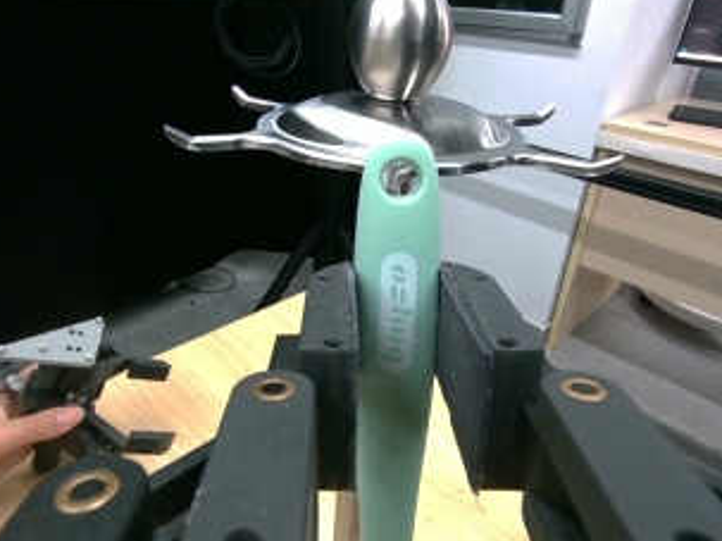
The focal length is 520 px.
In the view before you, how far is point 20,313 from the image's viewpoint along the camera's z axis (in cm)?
147.3

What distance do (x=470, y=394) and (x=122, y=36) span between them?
5.215 ft

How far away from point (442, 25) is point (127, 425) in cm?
55.0

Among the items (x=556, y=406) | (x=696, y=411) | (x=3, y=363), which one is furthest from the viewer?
(x=696, y=411)

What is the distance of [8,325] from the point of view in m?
1.46

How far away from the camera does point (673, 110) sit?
4.795 feet

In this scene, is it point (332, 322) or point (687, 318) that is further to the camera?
point (687, 318)

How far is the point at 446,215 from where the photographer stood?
1.84 meters

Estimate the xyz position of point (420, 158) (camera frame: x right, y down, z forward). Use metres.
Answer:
(0.011, -0.020, 0.093)

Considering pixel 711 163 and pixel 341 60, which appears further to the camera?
pixel 341 60

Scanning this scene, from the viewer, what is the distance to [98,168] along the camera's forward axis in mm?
1476

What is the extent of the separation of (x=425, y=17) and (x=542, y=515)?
125 millimetres

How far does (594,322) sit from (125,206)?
164.2 cm

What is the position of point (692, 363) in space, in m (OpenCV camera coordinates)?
(1.075, 0.302, 1.688)

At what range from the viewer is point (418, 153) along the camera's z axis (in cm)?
9.3

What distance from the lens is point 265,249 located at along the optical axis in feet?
6.98

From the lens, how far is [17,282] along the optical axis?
143.4 centimetres
